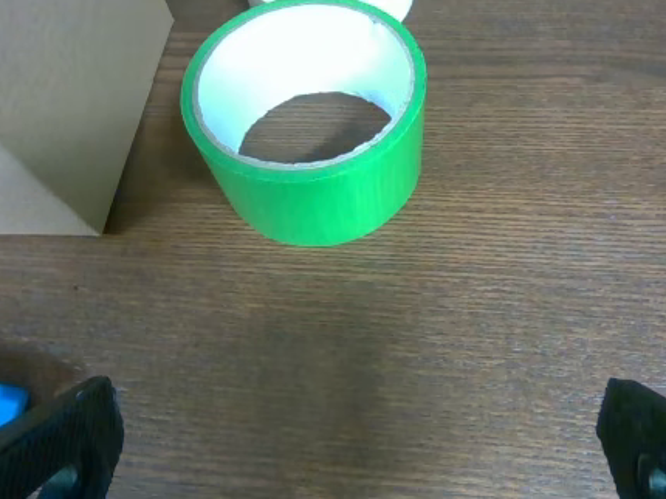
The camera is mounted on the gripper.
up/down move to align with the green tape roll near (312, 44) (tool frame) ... up: 4.9 cm
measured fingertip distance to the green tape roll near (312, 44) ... 16.7 cm
